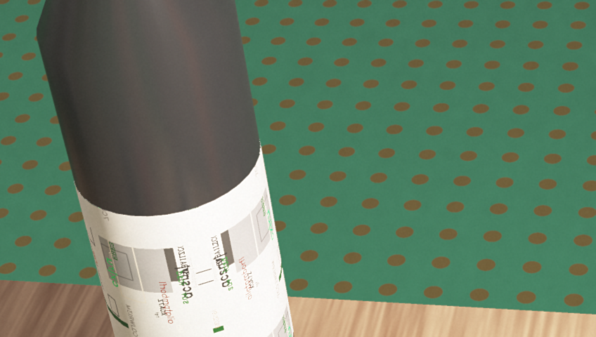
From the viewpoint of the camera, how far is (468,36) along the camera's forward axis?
234.5 cm

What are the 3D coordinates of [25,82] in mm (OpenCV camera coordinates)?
(-403, -127, 2401)

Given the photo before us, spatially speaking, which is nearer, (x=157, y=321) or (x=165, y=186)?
(x=165, y=186)

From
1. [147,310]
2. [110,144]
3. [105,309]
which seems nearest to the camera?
[110,144]

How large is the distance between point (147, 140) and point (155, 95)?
2.3cm

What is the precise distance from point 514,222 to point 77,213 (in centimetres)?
56.8

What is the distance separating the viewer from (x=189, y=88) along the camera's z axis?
68.7 centimetres

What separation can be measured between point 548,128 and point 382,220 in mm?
277

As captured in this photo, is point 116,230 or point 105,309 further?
point 105,309

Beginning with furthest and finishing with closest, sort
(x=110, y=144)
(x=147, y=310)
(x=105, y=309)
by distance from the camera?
1. (x=105, y=309)
2. (x=147, y=310)
3. (x=110, y=144)

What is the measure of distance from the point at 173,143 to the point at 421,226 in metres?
1.322

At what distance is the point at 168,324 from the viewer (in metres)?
0.757

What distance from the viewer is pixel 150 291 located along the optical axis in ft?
2.450

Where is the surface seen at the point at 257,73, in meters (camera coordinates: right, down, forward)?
(-0.058, -0.137, 2.338)

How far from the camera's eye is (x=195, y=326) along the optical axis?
757 millimetres

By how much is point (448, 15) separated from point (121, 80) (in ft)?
5.767

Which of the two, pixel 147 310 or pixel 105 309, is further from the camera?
pixel 105 309

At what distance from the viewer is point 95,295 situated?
927 millimetres

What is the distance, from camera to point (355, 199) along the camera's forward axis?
6.773 ft

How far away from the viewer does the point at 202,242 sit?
2.399 feet

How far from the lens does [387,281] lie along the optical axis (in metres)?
1.924

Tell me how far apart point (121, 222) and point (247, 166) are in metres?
0.062

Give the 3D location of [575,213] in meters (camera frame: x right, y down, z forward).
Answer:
(0.339, 0.055, 1.982)
